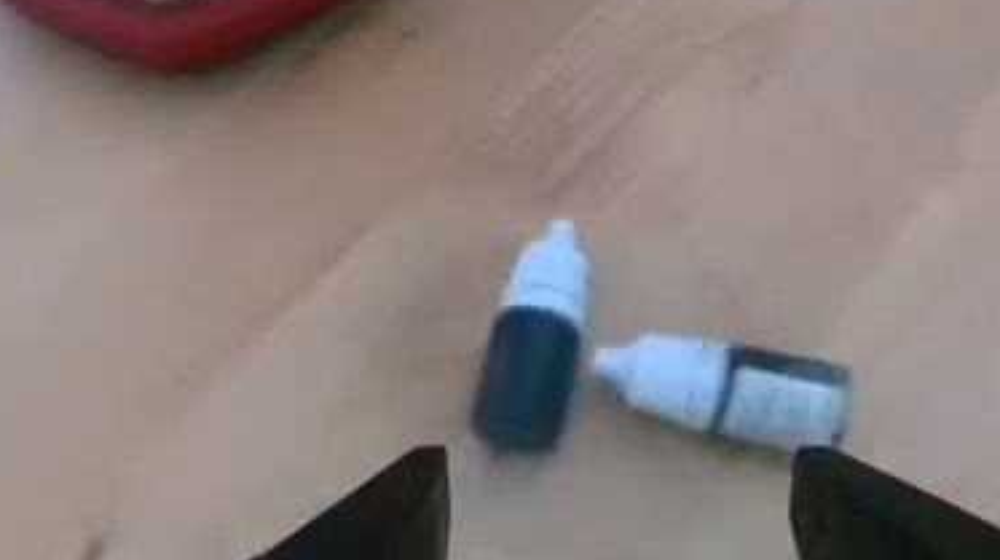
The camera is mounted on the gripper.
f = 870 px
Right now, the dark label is 0.06 meters from the gripper tips.
